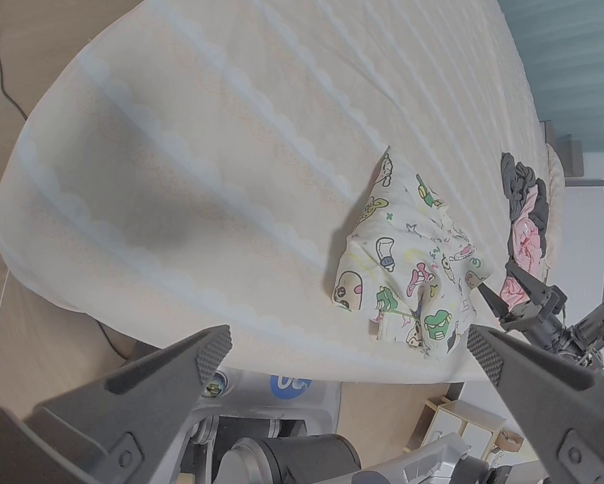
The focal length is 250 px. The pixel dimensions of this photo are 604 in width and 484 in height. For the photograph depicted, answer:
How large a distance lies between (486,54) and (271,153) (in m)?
0.728

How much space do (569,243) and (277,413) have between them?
1.974 metres

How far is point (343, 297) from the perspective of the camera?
237mm

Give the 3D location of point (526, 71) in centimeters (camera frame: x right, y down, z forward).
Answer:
(137.5, -104.9, 95.9)

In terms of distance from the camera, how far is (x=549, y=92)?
38.50 inches

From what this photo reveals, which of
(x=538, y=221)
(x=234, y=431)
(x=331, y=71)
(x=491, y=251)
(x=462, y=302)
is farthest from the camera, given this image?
(x=538, y=221)

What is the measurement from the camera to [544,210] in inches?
25.50

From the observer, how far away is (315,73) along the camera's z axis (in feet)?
0.733

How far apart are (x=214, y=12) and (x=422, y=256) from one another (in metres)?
0.315

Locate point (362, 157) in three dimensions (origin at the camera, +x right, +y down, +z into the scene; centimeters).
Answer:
(6.6, -9.5, 26.7)

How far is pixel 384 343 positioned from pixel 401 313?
0.172ft

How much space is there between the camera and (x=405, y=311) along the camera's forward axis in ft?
0.990

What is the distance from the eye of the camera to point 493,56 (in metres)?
0.498

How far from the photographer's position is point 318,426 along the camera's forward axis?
1.696 feet

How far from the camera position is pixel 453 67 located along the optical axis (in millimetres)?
365

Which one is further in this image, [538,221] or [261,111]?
[538,221]

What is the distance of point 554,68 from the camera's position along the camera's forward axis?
0.816 m

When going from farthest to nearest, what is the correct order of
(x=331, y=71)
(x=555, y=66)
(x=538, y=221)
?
1. (x=555, y=66)
2. (x=538, y=221)
3. (x=331, y=71)

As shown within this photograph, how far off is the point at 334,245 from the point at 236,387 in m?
0.306

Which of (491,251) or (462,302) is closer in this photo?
(462,302)

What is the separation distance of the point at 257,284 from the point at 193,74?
0.581ft

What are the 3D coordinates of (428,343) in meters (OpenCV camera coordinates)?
(0.164, 0.141, 0.306)
